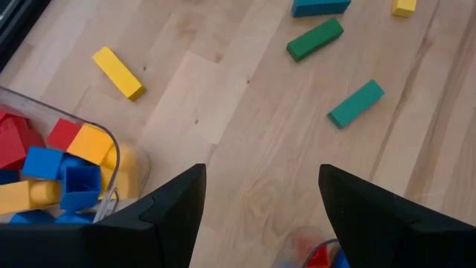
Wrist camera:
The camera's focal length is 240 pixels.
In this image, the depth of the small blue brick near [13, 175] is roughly 275 millimeters.
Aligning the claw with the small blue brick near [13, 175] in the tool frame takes 272 millimeters left and 81 millimeters down.
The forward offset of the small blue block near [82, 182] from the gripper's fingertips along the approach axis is 129 millimeters.
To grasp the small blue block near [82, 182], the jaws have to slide left.
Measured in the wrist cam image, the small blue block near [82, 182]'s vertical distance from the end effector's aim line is 79 millimeters down.
